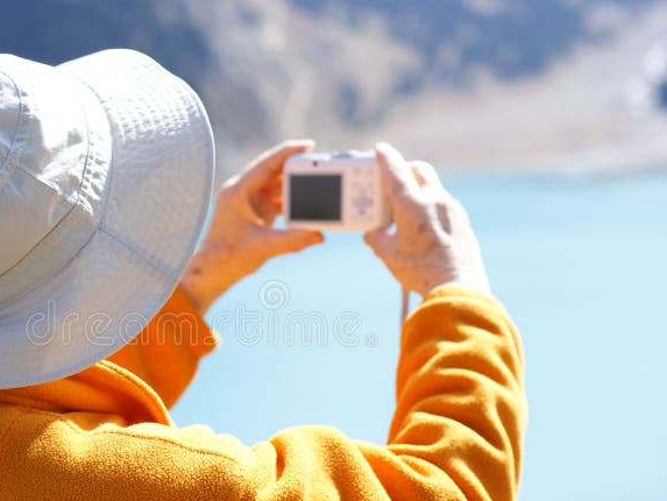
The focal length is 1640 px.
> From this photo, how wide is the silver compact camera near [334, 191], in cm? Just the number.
9.5
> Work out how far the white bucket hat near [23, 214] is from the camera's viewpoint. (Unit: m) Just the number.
1.141
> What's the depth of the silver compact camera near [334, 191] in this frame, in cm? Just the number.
147.4
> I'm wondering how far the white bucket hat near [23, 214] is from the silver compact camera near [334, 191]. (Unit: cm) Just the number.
41.4
